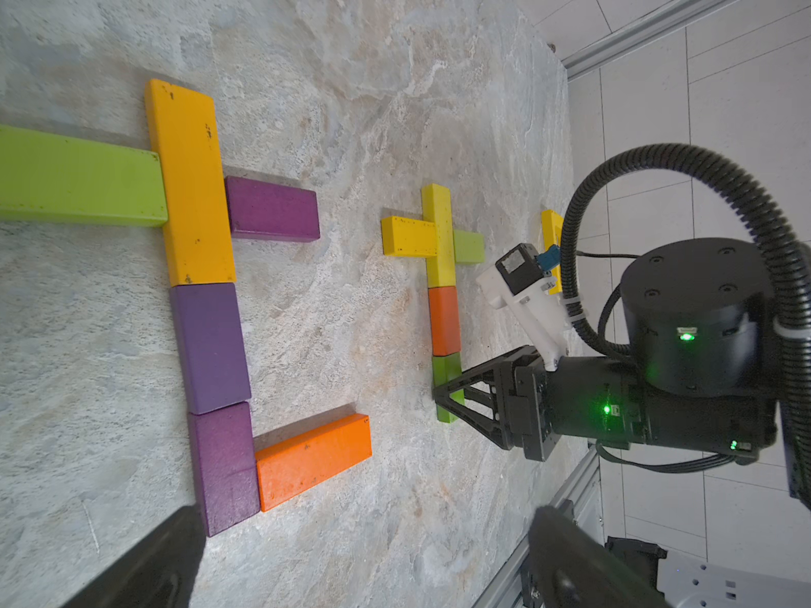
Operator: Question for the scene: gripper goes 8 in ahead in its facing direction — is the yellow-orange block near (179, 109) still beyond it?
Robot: No.
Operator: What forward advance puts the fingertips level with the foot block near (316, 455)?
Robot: Roughly 3.7 in.
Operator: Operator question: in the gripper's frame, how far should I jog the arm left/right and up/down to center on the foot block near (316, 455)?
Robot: Left 1.3 in, then down 3.1 in.
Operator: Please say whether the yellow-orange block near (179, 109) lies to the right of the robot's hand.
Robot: No.
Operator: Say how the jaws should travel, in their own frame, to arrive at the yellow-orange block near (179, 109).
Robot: Left 3.6 in, then up 3.9 in, then forward 5.0 in.
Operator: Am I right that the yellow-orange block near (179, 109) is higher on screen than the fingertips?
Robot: Yes.
